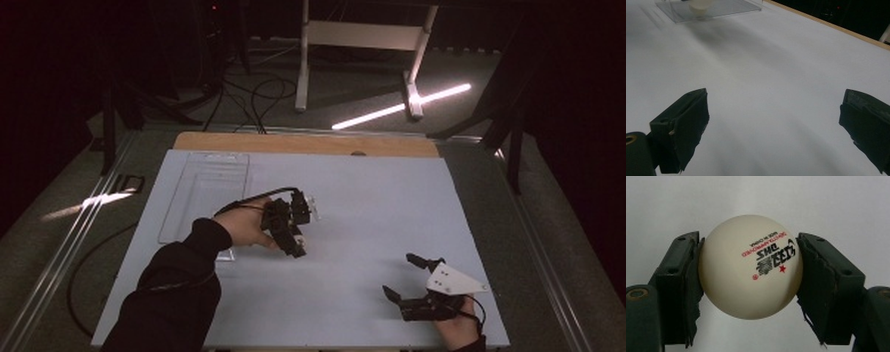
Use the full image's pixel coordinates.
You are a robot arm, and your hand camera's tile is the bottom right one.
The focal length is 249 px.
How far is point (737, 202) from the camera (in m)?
0.186
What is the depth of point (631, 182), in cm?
18.0
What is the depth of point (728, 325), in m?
0.186
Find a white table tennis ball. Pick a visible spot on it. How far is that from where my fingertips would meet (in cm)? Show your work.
Where the fingertips would meet: at (746, 261), depth ~ 11.4 cm
White table tennis ball: at (749, 265), depth ~ 7.0 cm
Forward = object depth - fingertip depth = 7.0 - 11.4 = -4.4 cm
Right of the fingertips ~ -0.3 cm
Down from the fingertips ~ -0.2 cm
Total distance = sqrt(forward**2 + right**2 + down**2) = sqrt((-4.4)**2 + (-0.3)**2 + (-0.2)**2) = 4.4 cm
